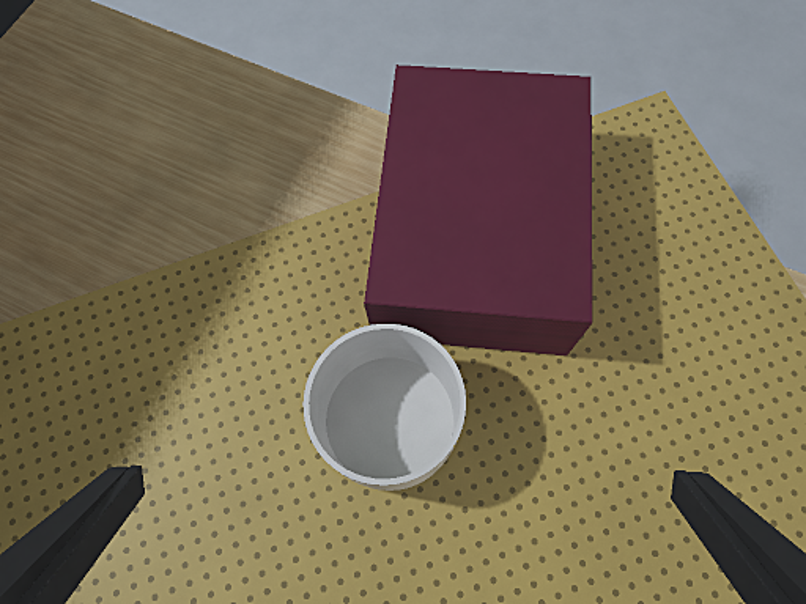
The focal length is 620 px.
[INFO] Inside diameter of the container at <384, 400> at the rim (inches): 3.4 inches
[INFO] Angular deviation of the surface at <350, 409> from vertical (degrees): 90 deg
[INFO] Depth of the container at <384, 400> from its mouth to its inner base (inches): 2.3 inches
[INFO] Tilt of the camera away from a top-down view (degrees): 21 deg
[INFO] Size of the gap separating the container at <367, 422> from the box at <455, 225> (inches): 0.4 inches
